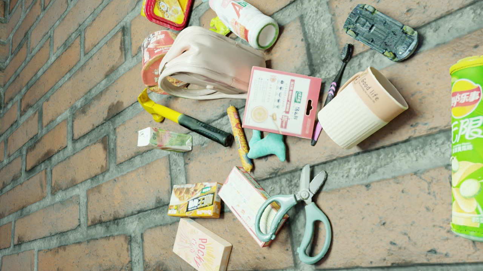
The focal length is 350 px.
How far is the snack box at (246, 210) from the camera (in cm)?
69.1
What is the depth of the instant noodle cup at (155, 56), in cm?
86.9
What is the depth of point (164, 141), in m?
0.809
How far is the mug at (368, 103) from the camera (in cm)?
54.3
